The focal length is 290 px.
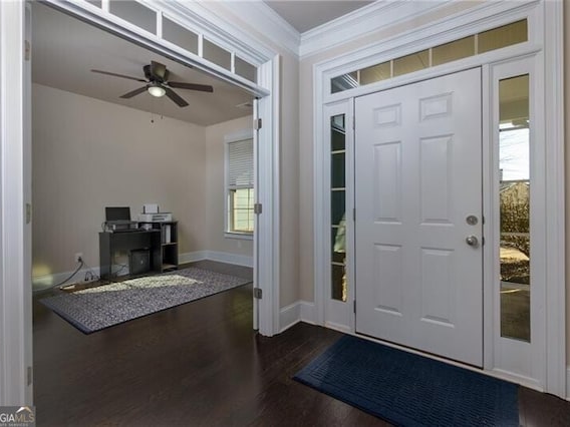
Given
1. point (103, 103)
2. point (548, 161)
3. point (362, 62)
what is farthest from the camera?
point (103, 103)

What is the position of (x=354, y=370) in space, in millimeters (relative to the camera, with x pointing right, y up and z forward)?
(475, -1065, 1957)

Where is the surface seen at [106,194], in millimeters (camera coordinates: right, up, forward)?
(-2786, 293, 4647)

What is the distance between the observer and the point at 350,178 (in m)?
2.52

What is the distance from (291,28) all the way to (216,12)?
2.68ft

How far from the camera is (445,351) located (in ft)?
6.80

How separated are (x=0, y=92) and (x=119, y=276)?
12.7ft

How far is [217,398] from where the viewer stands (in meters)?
1.70

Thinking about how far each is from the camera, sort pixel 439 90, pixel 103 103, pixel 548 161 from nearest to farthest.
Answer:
1. pixel 548 161
2. pixel 439 90
3. pixel 103 103

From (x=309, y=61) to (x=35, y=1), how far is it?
203 cm

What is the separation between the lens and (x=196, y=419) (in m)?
1.53

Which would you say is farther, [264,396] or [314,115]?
[314,115]

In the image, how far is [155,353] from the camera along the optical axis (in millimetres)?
2228

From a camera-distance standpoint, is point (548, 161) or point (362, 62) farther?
point (362, 62)

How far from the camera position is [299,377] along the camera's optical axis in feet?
6.17

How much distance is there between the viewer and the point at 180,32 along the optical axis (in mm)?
1909

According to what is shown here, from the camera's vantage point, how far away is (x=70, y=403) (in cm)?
167

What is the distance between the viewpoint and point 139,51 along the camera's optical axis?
3.00 metres

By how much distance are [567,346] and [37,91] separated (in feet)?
19.2

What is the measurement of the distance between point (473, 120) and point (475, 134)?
3.9 inches

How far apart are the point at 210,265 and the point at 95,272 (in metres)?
1.73

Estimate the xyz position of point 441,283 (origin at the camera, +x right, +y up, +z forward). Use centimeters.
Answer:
(115, -51, 209)

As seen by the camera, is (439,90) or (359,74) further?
(359,74)
